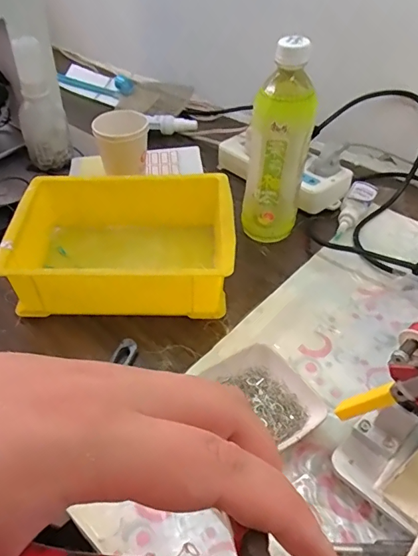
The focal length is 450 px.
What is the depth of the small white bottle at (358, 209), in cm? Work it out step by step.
Edges: (367, 182), (338, 238)
Actual size ≈ 8.2 cm
Apparent size = √((367 − 338)² + (238 − 182)²) = 63 px
Depth = focal length × actual size / apparent size = 450 × 8.2 / 63 = 58.6 cm
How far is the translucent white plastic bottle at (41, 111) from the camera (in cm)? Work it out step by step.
Edges: (24, 36), (53, 170)
Actual size ≈ 20.1 cm
Apparent size = √((53 − 24)² + (170 − 36)²) = 137 px
Depth = focal length × actual size / apparent size = 450 × 20.1 / 137 = 66.0 cm
